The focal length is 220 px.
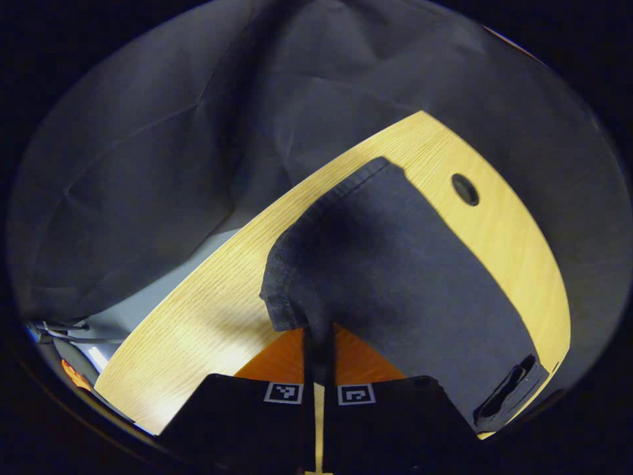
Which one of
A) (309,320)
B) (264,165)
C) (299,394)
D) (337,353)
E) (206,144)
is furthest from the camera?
(264,165)

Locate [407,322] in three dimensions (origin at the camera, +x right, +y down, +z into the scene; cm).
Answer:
(8.4, 8.9, 16.8)

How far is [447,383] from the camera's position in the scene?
0.473ft

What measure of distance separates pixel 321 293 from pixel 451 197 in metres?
0.223

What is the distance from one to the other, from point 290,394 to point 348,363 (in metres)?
0.041

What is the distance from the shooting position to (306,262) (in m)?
0.174

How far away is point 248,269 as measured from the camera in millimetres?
167

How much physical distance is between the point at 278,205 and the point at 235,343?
5.69 inches

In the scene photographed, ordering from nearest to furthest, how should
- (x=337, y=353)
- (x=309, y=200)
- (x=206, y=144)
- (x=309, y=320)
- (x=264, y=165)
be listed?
(x=337, y=353), (x=309, y=320), (x=309, y=200), (x=206, y=144), (x=264, y=165)

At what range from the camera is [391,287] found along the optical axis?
6.94 inches

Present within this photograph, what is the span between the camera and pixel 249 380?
0.066 metres

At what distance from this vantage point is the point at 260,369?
81 mm

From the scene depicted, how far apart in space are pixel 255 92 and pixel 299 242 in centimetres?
45.2

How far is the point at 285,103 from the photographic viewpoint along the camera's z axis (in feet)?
1.458

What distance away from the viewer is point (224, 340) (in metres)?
0.144

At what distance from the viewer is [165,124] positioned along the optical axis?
0.940ft

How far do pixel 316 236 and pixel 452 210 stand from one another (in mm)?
187

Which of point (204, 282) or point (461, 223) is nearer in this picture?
point (204, 282)

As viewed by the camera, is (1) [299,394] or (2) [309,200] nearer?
(1) [299,394]

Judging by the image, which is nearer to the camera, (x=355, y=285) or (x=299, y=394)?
(x=299, y=394)

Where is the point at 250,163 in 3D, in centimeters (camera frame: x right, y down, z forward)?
(-20.7, -26.1, 60.2)

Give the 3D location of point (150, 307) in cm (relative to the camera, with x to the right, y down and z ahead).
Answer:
(-82.2, 38.4, 74.3)

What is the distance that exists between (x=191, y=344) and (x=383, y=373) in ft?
0.509
